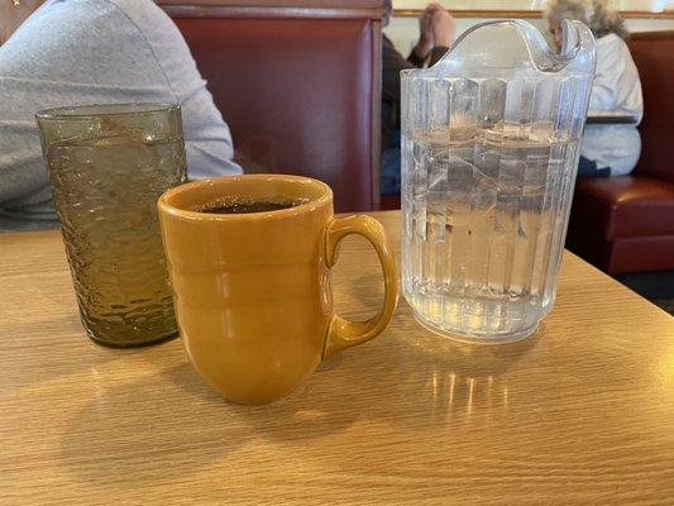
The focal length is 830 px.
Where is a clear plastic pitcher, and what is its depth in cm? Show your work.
Pixel: (491, 177)
Opposite edges: (465, 339), (519, 20)
Apparent span = sqrt((519 - 465)**2 + (339 - 20)**2) = 324 px
Physical span ~ 19.3 cm
Distance = focal length * physical span / apparent span = 830 * 19.3 / 324 = 49.4 cm
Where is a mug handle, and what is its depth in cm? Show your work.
Pixel: (391, 282)
Opposite edges: (357, 344), (364, 216)
Apparent span = sqrt((364 - 357)**2 + (344 - 216)**2) = 128 px
Physical span ~ 6.7 cm
Distance = focal length * physical span / apparent span = 830 * 6.7 / 128 = 43.4 cm
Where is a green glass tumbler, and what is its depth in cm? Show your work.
Pixel: (116, 213)
Opposite edges: (106, 106), (127, 347)
Apparent span = sqrt((127 - 106)**2 + (347 - 106)**2) = 242 px
Physical span ~ 14.2 cm
Distance = focal length * physical span / apparent span = 830 * 14.2 / 242 = 48.7 cm
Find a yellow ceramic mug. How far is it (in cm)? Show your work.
Pixel: (262, 281)
Opposite edges: (234, 177), (292, 387)
Apparent span = sqrt((292 - 234)**2 + (387 - 177)**2) = 218 px
Physical span ~ 11.0 cm
Distance = focal length * physical span / apparent span = 830 * 11.0 / 218 = 41.9 cm
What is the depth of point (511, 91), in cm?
46.5
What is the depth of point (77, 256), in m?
0.494
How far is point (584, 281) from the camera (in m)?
0.597
